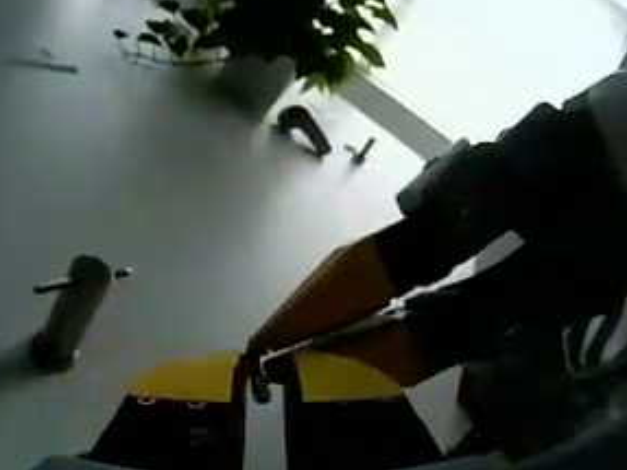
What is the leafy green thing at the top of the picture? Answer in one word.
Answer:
Plant
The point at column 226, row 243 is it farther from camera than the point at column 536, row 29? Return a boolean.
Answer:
False
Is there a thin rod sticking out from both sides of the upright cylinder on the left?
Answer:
Yes, there is.
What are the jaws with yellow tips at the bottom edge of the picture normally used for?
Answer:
Gripping and holding objects
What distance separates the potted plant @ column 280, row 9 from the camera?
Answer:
0.769 m.
